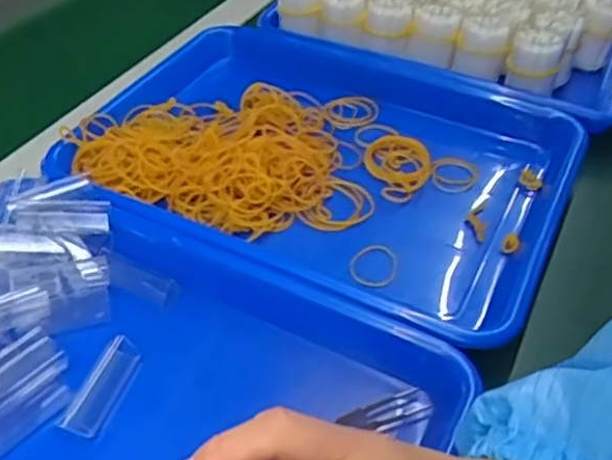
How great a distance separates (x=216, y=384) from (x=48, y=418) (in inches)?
3.49

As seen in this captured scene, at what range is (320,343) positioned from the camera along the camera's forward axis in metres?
0.390

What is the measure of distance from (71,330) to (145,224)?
8.1cm

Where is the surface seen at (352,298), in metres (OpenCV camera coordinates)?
(0.026, 0.038, 0.388)

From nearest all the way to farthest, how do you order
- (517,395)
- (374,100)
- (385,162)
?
(517,395)
(385,162)
(374,100)

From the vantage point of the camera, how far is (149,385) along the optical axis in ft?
1.210

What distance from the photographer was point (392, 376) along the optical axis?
1.243 ft

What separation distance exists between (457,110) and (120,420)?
1.136 feet

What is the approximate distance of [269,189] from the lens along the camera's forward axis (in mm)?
461

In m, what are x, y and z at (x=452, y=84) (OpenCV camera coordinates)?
(0.115, -0.114, 0.554)

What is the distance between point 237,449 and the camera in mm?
209

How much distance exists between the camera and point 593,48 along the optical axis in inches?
24.10

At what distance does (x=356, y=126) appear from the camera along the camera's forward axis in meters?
0.551

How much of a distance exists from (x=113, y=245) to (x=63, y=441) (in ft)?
0.407

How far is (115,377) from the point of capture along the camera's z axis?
1.203 feet

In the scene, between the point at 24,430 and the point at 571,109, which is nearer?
the point at 24,430

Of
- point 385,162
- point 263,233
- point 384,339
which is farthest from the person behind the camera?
point 385,162

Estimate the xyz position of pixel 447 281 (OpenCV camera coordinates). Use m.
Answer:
(0.087, 0.032, 0.434)

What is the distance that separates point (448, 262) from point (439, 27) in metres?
0.216

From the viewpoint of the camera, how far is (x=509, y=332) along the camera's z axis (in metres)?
0.382

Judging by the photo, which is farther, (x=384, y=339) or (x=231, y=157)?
(x=231, y=157)

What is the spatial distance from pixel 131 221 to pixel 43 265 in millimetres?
59
